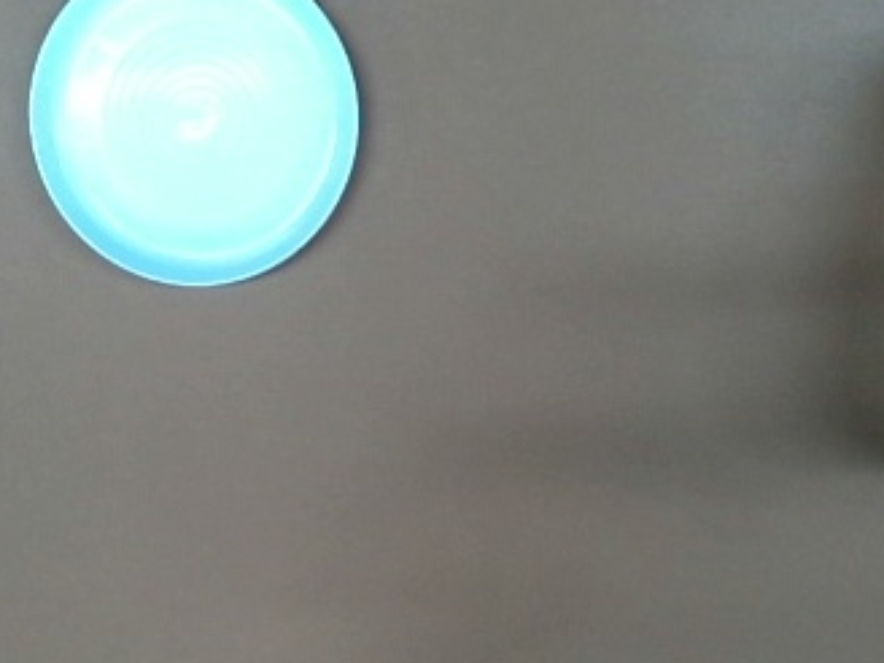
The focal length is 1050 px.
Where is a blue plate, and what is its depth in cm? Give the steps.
Pixel: (195, 117)
Endpoints: (28, 117), (359, 117)
Size in the image = 359 - 28 = 331 px
Real size: about 18.6 cm
Depth = focal length * real size / size in the image = 1050 * 18.6 / 331 = 59.0 cm
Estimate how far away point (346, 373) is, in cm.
62.9
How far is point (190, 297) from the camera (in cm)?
62.3
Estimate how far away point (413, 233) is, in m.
0.609
